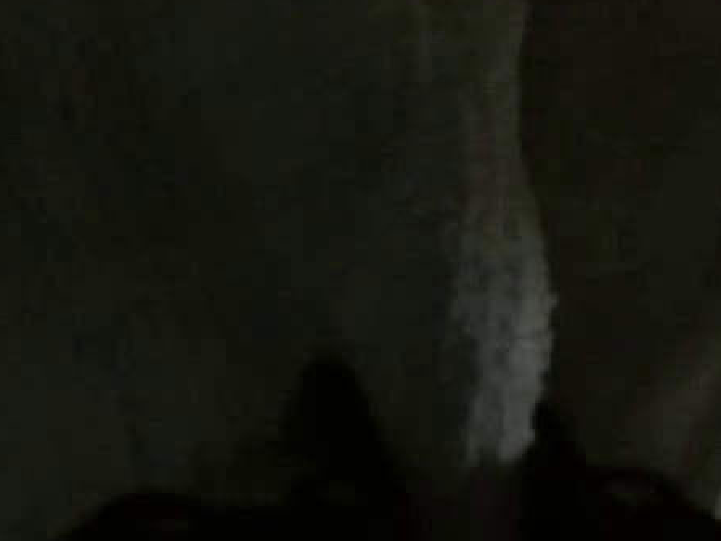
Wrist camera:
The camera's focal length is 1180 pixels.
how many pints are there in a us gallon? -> there are 8 pints in a us gallon.
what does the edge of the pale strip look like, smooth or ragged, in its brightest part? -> ragged and uneven
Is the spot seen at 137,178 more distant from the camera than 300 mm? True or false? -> False.
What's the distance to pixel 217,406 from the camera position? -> ~147 mm.
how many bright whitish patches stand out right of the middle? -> there's just one.
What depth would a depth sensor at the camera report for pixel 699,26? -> ~171 mm.
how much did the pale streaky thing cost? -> can't tell from a photo
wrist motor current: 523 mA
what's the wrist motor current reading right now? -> the wrist motor current is 523 mA.
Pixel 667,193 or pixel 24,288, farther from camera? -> Pixel 667,193.
